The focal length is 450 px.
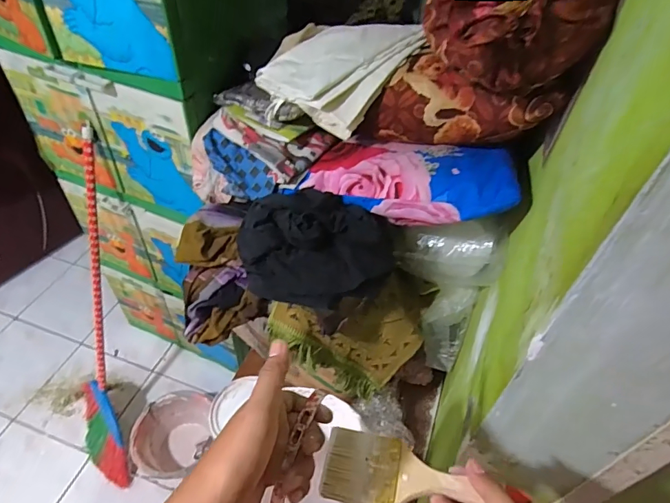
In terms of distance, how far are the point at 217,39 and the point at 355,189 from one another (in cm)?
43.2

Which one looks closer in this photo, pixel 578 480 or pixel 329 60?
pixel 578 480

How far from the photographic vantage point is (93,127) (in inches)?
39.89

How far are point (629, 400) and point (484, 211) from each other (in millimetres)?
328

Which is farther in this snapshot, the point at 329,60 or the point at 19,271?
the point at 19,271

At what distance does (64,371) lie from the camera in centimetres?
159.5

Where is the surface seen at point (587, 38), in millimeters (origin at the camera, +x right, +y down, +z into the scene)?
(292, -247, 521)

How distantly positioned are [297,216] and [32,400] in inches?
53.33

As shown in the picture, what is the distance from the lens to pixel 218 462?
30.8cm

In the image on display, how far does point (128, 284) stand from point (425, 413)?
41.70 inches

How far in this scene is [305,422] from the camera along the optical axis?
39.5 centimetres

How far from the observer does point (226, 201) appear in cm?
89.5

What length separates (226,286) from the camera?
847mm

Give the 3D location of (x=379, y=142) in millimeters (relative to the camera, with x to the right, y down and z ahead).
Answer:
(80, -194, 804)

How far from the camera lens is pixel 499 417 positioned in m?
0.535

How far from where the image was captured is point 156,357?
1634mm

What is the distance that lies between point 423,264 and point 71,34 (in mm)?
805

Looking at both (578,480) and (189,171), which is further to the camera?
(189,171)

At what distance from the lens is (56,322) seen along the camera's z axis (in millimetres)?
1845

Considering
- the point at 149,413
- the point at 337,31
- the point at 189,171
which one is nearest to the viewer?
the point at 337,31

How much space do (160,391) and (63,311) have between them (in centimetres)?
65.2

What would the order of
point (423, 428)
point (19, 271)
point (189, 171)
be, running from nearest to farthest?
point (189, 171) < point (423, 428) < point (19, 271)

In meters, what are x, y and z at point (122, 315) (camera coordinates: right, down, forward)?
(-0.814, 0.247, 1.725)
